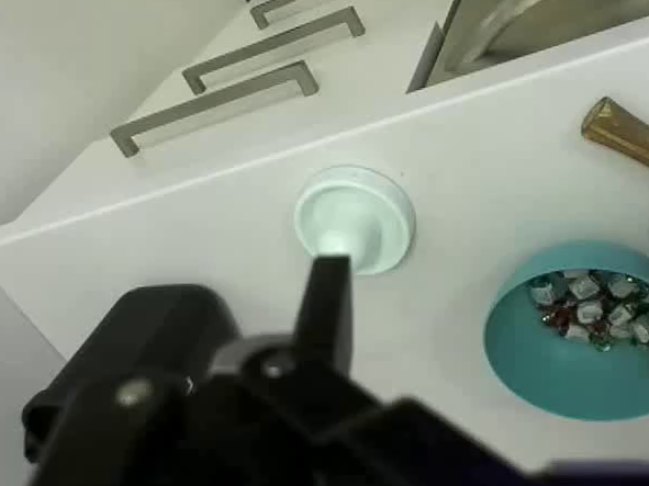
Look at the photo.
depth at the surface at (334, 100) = 0.76 metres
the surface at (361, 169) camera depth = 0.67 metres
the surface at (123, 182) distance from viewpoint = 0.82 metres
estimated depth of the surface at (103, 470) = 0.10 metres
